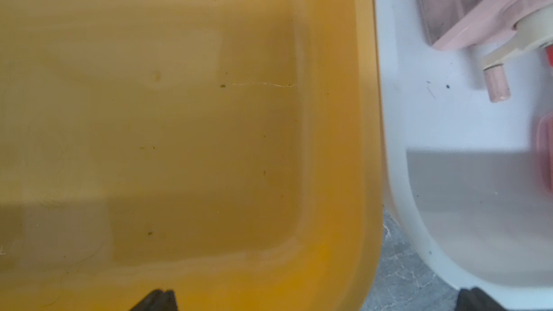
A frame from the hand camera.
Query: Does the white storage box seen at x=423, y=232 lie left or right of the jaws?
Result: right
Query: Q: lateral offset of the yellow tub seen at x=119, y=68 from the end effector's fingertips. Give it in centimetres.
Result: left: 11.4
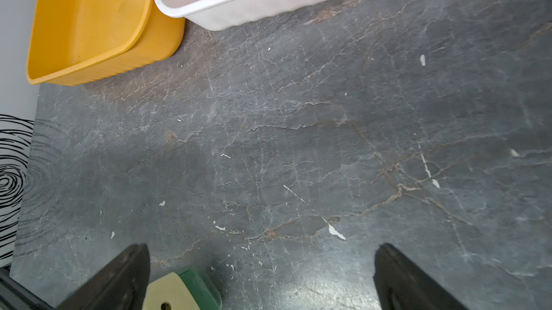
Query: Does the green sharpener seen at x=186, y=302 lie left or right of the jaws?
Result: left
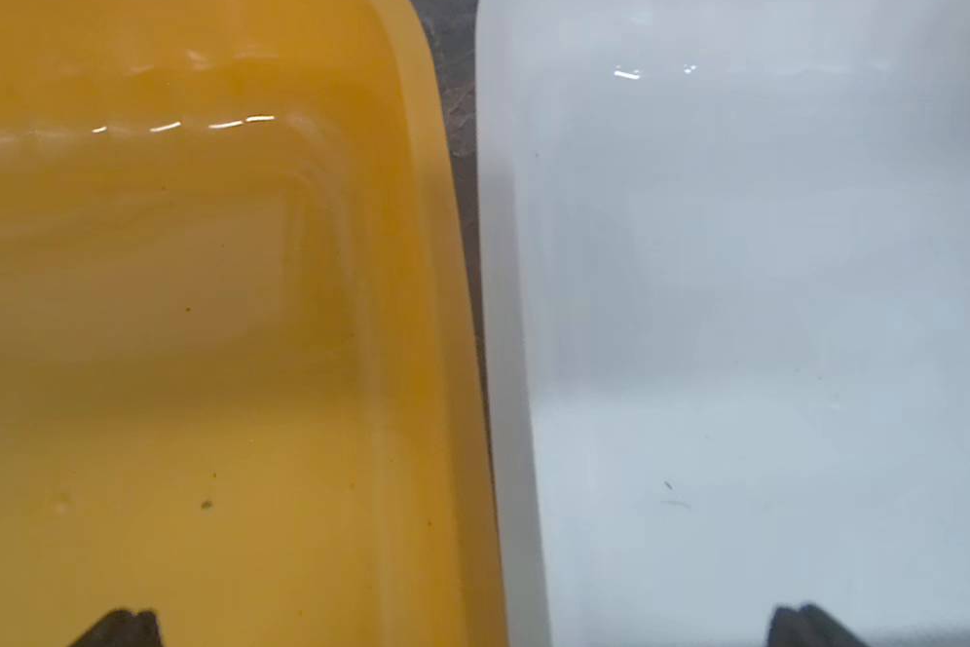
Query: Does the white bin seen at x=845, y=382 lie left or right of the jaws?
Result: right
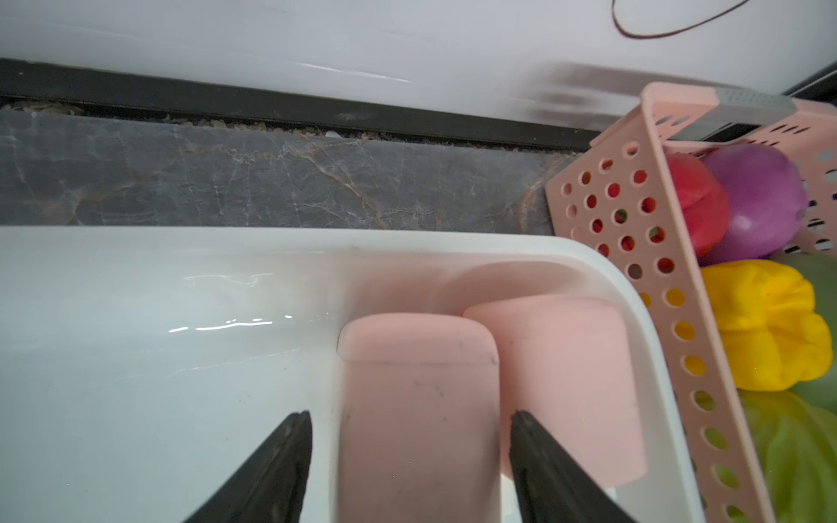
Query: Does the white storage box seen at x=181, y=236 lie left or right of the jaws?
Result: left
